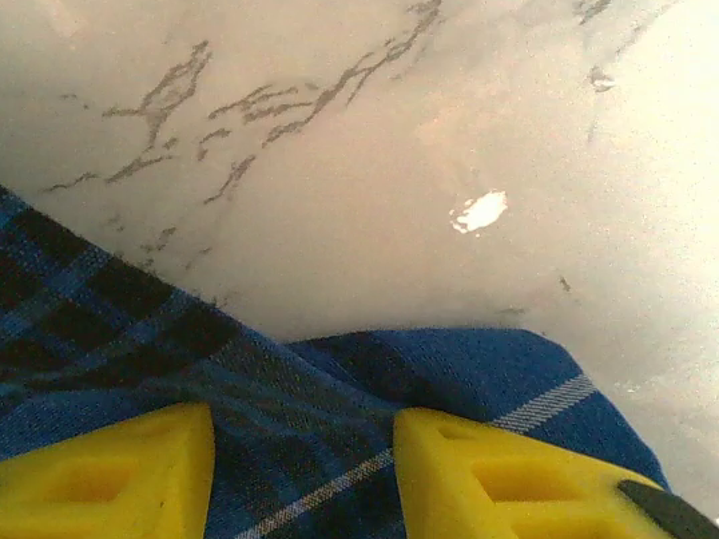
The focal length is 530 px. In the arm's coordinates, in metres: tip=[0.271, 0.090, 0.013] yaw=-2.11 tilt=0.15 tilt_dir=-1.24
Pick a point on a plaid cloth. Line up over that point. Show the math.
Plaid cloth: at (24, 340)
Where the gripper would land: (307, 430)
Offset right in the picture ≈ -0.045 m
Offset up in the picture ≈ 0.021 m
Picture right, in the arm's axes = (cos(yaw), sin(yaw)) = (cos(-2.11), sin(-2.11)) = (-0.513, -0.858)
Picture up, in the arm's axes = (-sin(yaw), cos(yaw)) = (0.858, -0.513)
Move = offset right * picture right + offset up * picture up = -0.045 * (-0.513, -0.858) + 0.021 * (0.858, -0.513) = (0.041, 0.028) m
Goal = tip + move = (0.271, 0.090) + (0.041, 0.028) = (0.312, 0.118) m
Distance to move = sqrt(0.041^2 + 0.028^2) = 0.050 m
Lined up already (within 0.02 m)? 0.050 >= 0.02, so no
